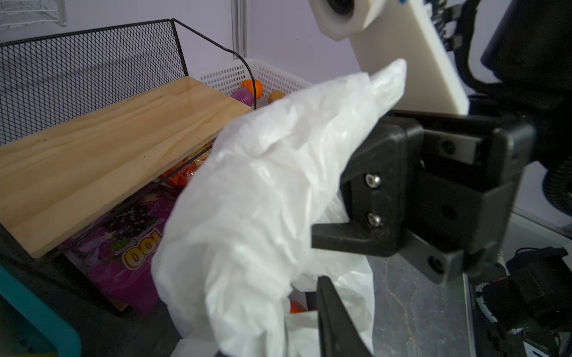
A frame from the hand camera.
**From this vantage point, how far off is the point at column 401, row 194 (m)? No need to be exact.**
around 0.09 metres

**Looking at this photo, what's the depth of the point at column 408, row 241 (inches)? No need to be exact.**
around 4 inches

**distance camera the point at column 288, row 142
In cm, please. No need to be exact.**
around 6 centimetres

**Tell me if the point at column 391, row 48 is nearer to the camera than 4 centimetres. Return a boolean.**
false

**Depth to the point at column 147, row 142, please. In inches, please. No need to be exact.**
around 10 inches

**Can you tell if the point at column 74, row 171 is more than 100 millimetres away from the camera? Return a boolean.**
true

